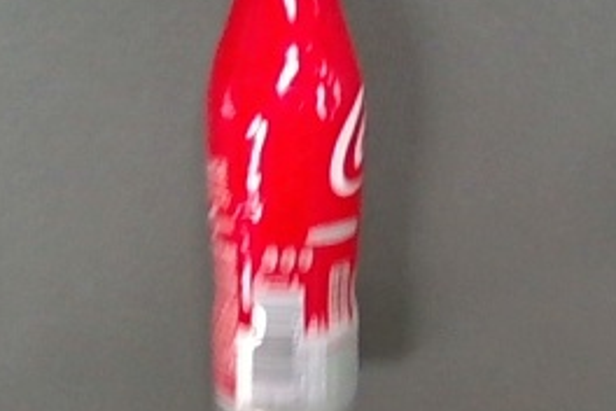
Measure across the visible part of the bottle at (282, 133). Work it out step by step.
Physical size ≈ 4.8 cm
Edges: (208, 133), (362, 133)
Size in pixels = 362 - 208 = 154 px
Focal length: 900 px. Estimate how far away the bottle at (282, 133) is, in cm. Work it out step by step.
Depth = focal length · physical size / size in pixels = 900 · 4.8 / 154 = 28.1 cm
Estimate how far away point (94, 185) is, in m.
0.32
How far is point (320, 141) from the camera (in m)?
0.28
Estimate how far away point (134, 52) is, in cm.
30.7
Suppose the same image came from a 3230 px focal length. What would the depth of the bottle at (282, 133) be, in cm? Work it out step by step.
Depth = focal length · physical size / size in pixels = 3230 · 4.8 / 154 = 100.7 cm
